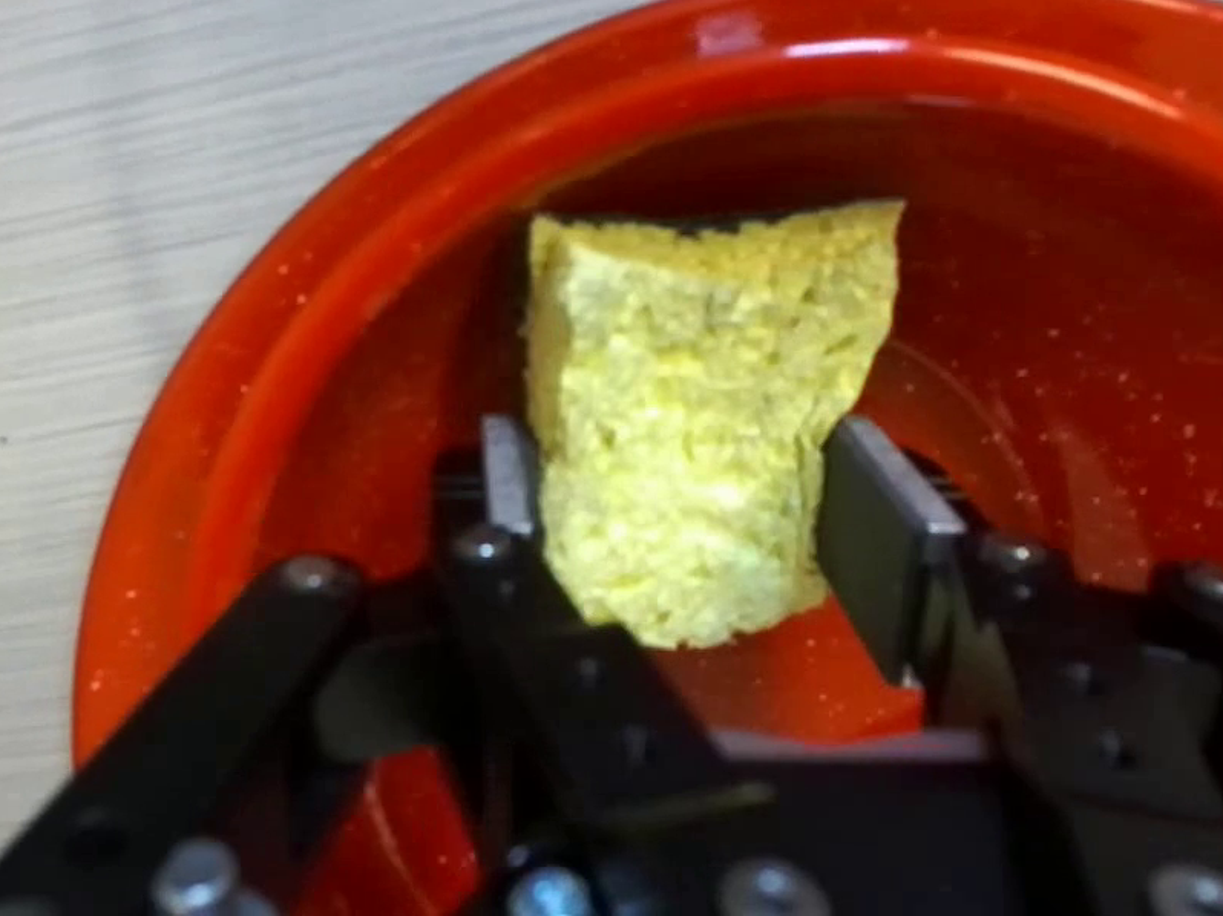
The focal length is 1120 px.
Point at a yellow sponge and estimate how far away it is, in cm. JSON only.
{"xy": [710, 331], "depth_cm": 15.1}
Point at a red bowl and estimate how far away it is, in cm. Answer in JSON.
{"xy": [1159, 366], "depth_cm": 16.6}
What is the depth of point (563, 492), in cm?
15.6
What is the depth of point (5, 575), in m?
0.211
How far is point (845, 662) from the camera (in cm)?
19.2
